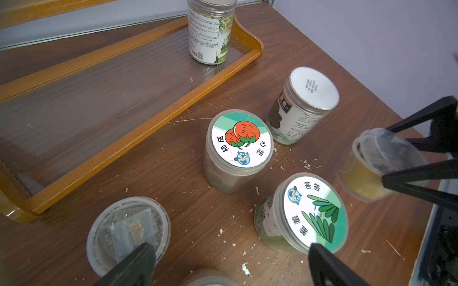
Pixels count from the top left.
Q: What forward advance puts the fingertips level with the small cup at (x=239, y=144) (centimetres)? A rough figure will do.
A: 11
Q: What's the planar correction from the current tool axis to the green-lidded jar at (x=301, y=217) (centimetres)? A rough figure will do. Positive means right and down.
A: 8, 5
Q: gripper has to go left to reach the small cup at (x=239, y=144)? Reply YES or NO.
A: NO
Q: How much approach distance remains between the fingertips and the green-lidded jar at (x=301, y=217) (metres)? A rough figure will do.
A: 0.06
